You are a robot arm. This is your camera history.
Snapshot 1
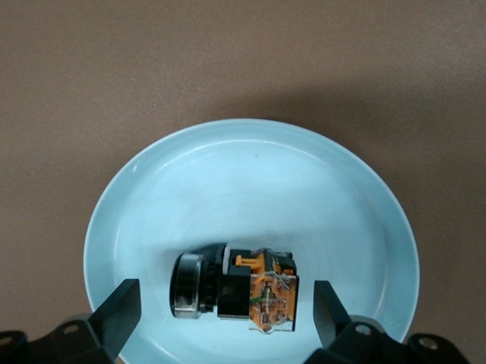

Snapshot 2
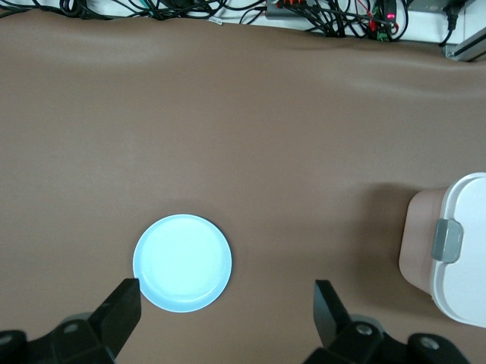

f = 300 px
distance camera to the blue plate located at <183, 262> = 0.571m.
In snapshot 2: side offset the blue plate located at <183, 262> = Left 0.111m.
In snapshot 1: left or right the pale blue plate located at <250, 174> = Right.
